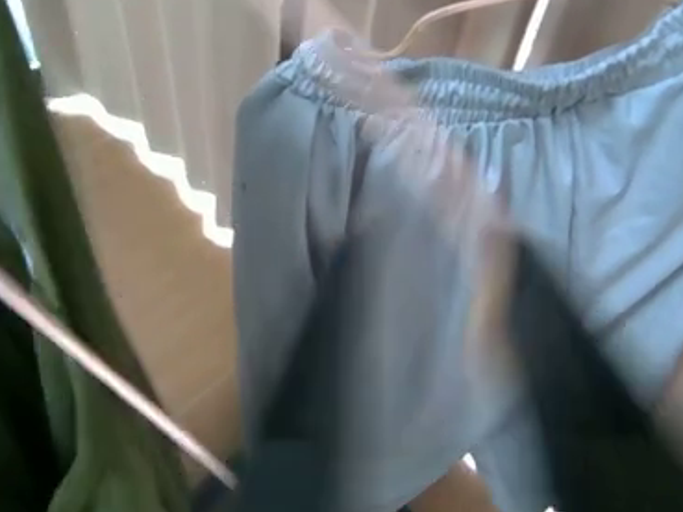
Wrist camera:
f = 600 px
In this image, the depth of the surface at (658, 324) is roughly 53 centimeters.
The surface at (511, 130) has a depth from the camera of 37 centimeters.
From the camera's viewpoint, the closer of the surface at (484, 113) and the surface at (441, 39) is the surface at (484, 113).
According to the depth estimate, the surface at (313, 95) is 35 centimeters from the camera.
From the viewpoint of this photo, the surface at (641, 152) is 38 centimeters away.
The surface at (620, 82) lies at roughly 35 centimeters from the camera.
